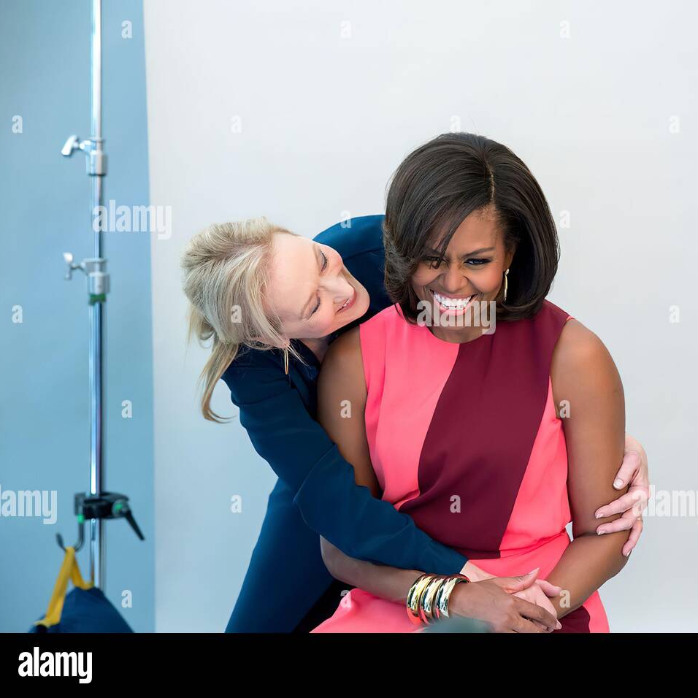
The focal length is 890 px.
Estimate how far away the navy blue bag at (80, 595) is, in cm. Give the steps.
Opposite edges: (29, 631), (133, 631)
True span ≈ 17.1 cm
Span in pixels = 133 - 29 = 104 px
Distance = focal length × true span / span in pixels = 890 × 17.1 / 104 = 146.3 cm
